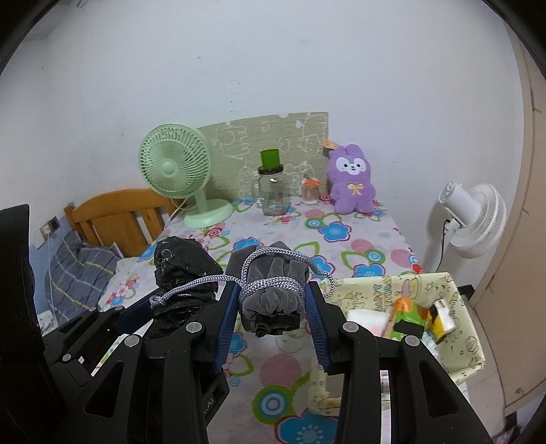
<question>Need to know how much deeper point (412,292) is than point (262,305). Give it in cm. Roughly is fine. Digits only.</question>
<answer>13</answer>
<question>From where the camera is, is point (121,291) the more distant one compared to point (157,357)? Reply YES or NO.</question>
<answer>YES</answer>
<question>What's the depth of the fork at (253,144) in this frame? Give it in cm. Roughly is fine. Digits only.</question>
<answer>not in view</answer>
